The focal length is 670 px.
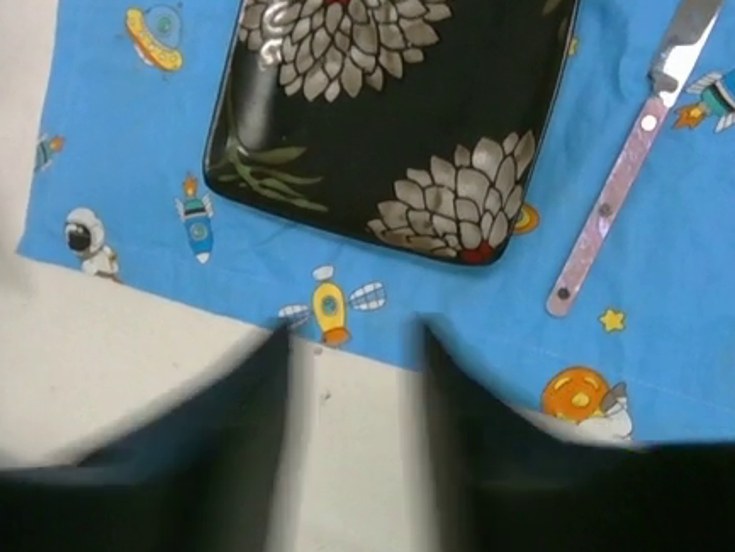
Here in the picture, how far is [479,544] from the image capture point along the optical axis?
0.167 ft

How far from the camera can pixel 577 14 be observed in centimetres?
33.1

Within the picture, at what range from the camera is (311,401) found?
402mm

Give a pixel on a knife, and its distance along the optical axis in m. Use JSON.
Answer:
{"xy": [647, 126], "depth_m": 0.318}

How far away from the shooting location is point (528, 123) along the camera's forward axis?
0.324 meters

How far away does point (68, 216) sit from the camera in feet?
1.562

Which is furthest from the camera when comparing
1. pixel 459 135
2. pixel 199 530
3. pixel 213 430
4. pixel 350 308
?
pixel 350 308

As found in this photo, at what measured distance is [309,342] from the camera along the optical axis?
15.82 inches

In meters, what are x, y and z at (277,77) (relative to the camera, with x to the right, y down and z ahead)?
(-0.053, -0.118, 0.394)

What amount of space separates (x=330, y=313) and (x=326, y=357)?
0.026 m

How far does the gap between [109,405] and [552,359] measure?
0.303m

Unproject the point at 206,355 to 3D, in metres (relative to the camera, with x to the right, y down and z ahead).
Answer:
(-0.103, 0.051, 0.433)

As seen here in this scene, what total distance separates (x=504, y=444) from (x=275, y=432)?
0.039 m

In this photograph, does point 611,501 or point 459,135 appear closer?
point 611,501

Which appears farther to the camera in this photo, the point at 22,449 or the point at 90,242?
the point at 22,449

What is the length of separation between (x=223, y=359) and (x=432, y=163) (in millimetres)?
182

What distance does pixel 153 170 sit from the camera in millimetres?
441

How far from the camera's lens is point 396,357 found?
1.239 ft
